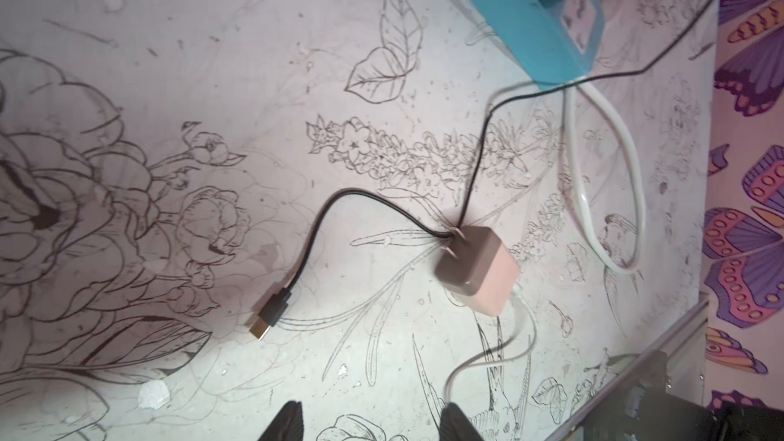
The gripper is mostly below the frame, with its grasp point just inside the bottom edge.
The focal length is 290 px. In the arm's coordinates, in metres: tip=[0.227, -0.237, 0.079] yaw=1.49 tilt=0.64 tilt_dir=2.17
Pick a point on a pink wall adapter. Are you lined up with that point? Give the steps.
Pink wall adapter: at (478, 271)
Going straight down, the gripper lands at: (308, 345)
Offset right in the image ≈ 0.098 m
Offset up in the image ≈ 0.033 m
Image right, in the arm's axes = (cos(yaw), sin(yaw)) = (cos(1.49), sin(1.49)) = (0.081, 0.997)
Image up, in the arm's axes = (-sin(yaw), cos(yaw)) = (-0.997, 0.081)
Move = offset right × image right + offset up × image up = 0.098 × (0.081, 0.997) + 0.033 × (-0.997, 0.081) = (-0.025, 0.100) m
Goal = tip + move = (0.227, -0.237) + (-0.025, 0.100) = (0.202, -0.137) m
Distance to move = √((-0.025)² + 0.100²) = 0.103 m
Lined up (within 0.02 m)? 0.103 ≥ 0.02, so no
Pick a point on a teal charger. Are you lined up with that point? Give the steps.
Teal charger: at (550, 33)
Going straight down, the gripper lands at: (308, 345)
Offset right in the image ≈ 0.154 m
Offset up in the image ≈ 0.175 m
Image right, in the arm's axes = (cos(yaw), sin(yaw)) = (cos(1.49), sin(1.49)) = (0.081, 0.997)
Image up, in the arm's axes = (-sin(yaw), cos(yaw)) = (-0.997, 0.081)
Move = offset right × image right + offset up × image up = 0.154 × (0.081, 0.997) + 0.175 × (-0.997, 0.081) = (-0.162, 0.168) m
Goal = tip + move = (0.227, -0.237) + (-0.162, 0.168) = (0.065, -0.069) m
Distance to move = √((-0.162)² + 0.168²) = 0.233 m
Lined up (within 0.02 m)? 0.233 ≥ 0.02, so no
